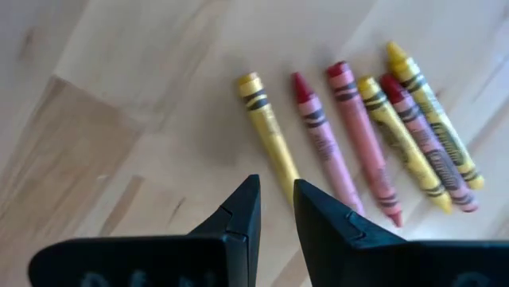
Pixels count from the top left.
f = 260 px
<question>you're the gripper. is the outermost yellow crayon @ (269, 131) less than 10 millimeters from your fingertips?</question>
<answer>No</answer>
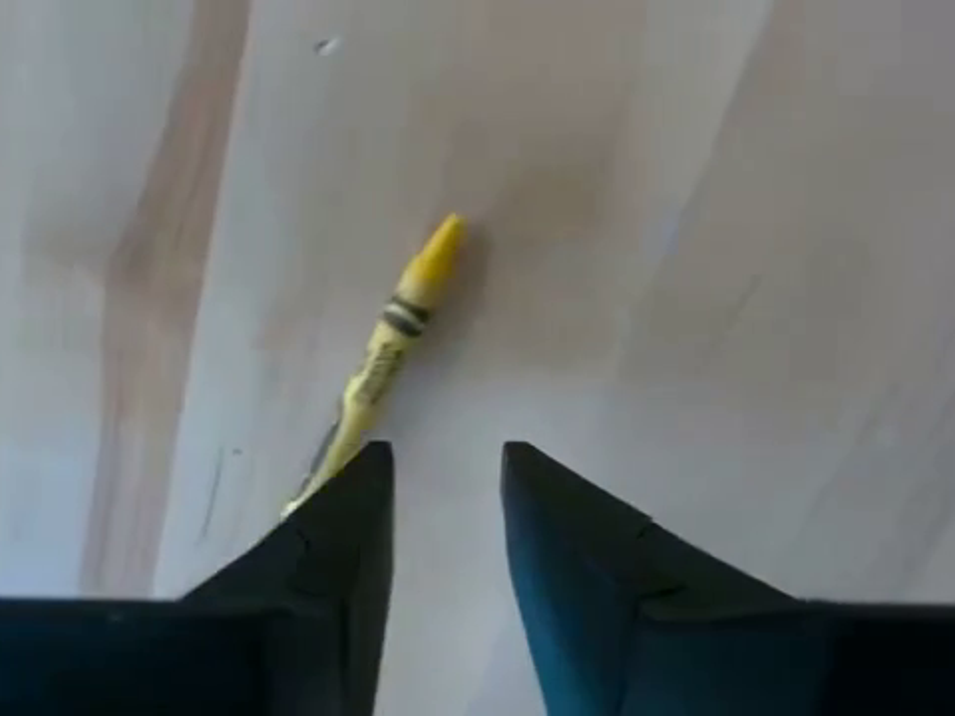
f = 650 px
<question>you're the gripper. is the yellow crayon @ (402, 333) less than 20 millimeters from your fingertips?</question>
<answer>No</answer>
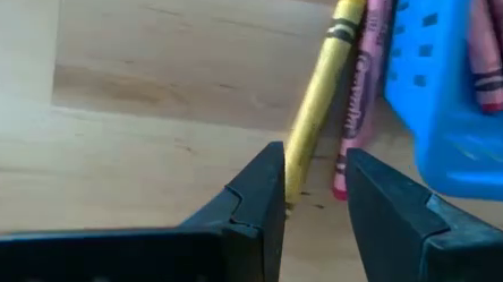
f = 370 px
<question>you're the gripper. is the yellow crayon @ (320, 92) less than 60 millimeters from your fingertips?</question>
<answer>Yes</answer>
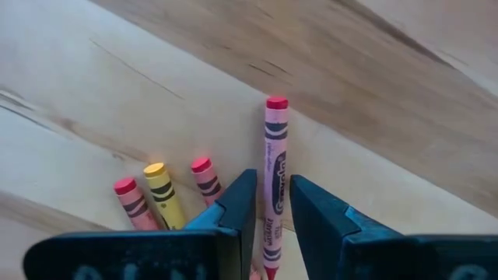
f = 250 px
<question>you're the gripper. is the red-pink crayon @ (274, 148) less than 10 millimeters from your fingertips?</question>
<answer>No</answer>
